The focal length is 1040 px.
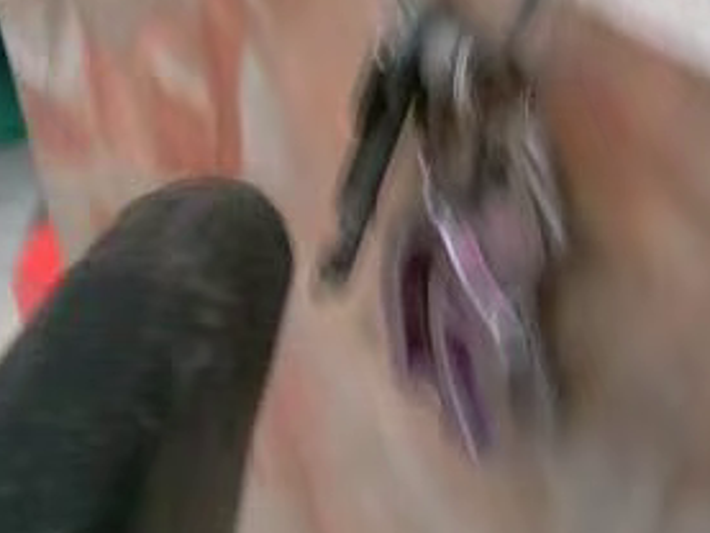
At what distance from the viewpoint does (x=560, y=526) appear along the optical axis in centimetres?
21.8

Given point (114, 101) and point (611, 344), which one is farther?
point (114, 101)

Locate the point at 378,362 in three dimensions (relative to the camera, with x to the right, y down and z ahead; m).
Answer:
(0.006, 0.023, 0.249)

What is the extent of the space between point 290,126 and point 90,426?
181 mm

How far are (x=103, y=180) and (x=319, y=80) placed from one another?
12.9cm

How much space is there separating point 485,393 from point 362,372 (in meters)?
0.050

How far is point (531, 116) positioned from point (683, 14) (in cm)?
3.7

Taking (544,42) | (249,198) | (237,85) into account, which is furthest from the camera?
(237,85)

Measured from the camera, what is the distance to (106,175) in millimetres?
329

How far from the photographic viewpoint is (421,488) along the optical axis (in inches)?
10.08

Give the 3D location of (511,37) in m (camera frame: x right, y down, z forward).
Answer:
(0.026, -0.039, 0.172)

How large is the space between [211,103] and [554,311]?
0.372 ft

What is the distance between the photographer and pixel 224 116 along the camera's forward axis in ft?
0.856

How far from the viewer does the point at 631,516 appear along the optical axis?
19.7 cm

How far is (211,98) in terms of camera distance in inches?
10.31

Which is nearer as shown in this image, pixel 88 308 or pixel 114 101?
pixel 88 308

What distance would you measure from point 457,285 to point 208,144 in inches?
3.84

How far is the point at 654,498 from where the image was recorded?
190 millimetres

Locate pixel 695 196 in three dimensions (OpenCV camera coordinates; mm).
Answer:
(52, -11, 154)

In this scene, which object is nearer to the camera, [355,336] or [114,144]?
[355,336]

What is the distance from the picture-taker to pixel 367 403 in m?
0.260

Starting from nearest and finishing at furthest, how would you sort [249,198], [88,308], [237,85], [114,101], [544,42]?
[88,308] → [249,198] → [544,42] → [237,85] → [114,101]

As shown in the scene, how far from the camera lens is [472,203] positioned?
192 mm
